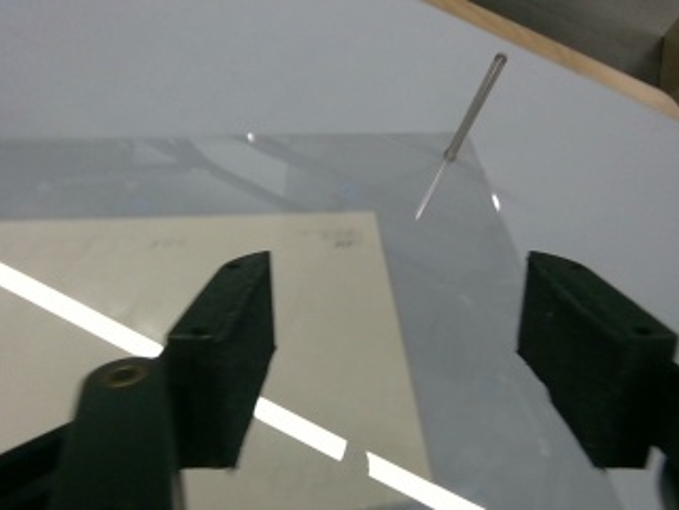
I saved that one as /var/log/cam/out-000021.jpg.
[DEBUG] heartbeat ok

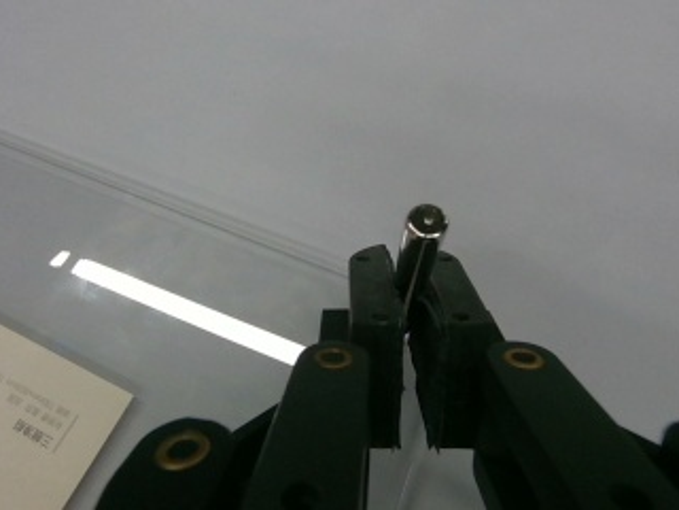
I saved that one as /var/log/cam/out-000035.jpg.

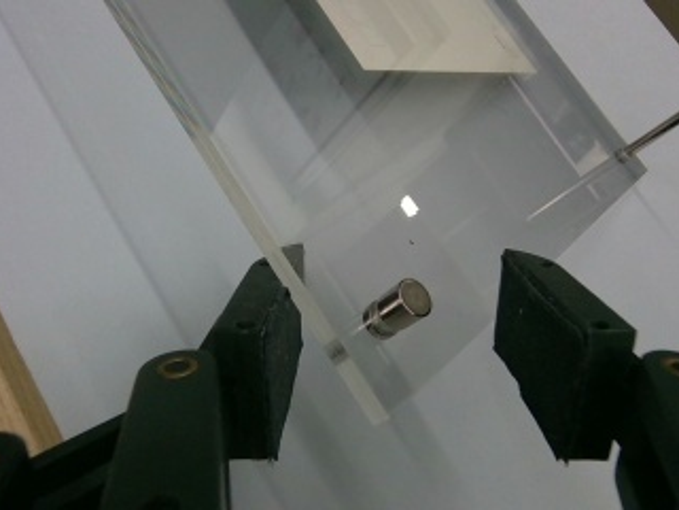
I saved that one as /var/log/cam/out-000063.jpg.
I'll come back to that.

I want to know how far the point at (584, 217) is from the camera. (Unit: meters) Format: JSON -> {"value_m": 0.205}
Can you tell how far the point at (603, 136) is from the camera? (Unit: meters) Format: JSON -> {"value_m": 0.243}
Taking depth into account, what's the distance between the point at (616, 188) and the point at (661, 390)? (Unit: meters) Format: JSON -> {"value_m": 0.201}
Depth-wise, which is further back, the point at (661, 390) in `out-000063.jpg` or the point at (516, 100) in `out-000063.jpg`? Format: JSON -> {"value": "point at (516, 100) in `out-000063.jpg`"}
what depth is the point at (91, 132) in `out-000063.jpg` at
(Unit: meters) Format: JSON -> {"value_m": 0.147}
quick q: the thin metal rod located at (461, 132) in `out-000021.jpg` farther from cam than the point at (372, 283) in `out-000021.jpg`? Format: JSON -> {"value": true}
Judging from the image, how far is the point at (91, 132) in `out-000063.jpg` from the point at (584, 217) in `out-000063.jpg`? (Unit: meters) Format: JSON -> {"value_m": 0.199}
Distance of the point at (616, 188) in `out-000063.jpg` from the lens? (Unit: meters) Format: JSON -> {"value_m": 0.227}
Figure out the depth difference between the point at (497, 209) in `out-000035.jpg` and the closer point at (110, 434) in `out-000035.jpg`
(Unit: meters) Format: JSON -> {"value_m": 0.023}
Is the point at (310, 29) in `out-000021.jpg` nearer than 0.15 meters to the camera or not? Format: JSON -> {"value": false}
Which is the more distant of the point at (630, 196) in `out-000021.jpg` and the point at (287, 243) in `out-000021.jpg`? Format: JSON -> {"value": "point at (630, 196) in `out-000021.jpg`"}
